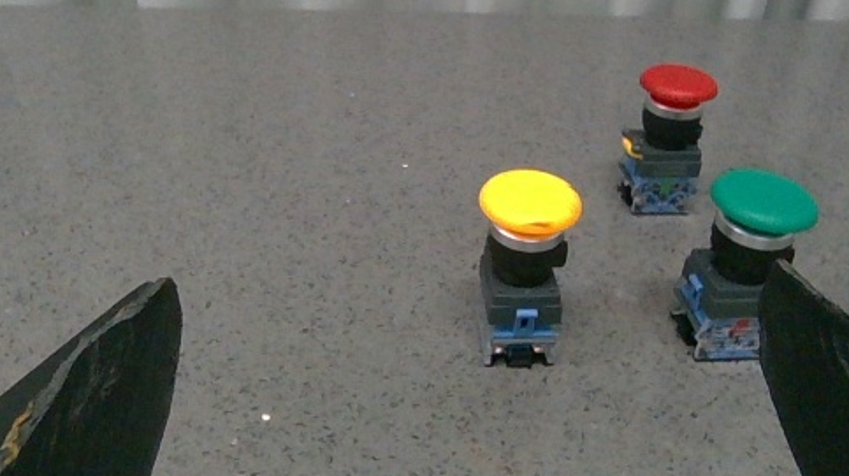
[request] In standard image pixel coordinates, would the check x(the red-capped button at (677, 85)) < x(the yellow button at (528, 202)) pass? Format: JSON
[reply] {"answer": "no"}
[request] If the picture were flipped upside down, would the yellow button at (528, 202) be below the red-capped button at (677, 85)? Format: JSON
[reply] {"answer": "no"}
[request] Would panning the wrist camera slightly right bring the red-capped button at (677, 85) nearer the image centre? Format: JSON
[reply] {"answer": "yes"}
